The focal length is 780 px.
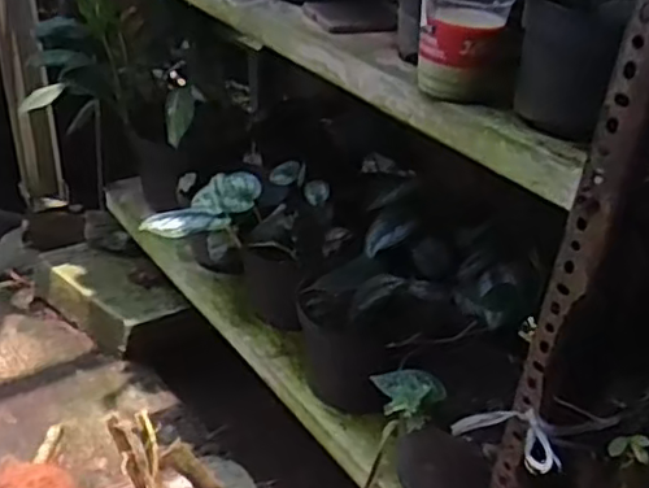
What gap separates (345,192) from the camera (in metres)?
1.300

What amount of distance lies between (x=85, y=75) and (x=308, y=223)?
1.674 feet

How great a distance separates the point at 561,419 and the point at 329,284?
0.420 m

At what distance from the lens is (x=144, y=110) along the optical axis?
1.320 m

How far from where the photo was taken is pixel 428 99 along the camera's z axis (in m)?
0.663

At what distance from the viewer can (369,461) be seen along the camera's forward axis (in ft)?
2.932

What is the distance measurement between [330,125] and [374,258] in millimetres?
344

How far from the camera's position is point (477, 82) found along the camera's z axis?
642 mm

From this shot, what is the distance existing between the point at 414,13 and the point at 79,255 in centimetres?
84.0

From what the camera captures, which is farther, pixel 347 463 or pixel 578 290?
pixel 347 463

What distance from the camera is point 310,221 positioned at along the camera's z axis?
1053 mm

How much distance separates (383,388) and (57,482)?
0.457 meters

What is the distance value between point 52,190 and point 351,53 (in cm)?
94.7

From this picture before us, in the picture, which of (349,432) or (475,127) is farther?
(349,432)

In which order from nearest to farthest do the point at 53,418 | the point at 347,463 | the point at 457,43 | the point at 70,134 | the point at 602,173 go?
the point at 602,173 < the point at 457,43 < the point at 347,463 < the point at 53,418 < the point at 70,134

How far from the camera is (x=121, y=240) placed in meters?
1.345

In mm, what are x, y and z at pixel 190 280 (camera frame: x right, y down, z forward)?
(-211, 58, 1222)

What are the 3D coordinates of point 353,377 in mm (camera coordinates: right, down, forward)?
(35, 161, 946)

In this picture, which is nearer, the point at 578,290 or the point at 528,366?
the point at 578,290

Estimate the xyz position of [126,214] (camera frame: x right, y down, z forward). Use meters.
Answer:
(-0.350, -0.052, 1.374)

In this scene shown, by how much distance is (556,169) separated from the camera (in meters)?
0.564

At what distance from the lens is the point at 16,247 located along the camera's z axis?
58.21 inches

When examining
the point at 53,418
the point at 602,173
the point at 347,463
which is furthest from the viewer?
the point at 53,418
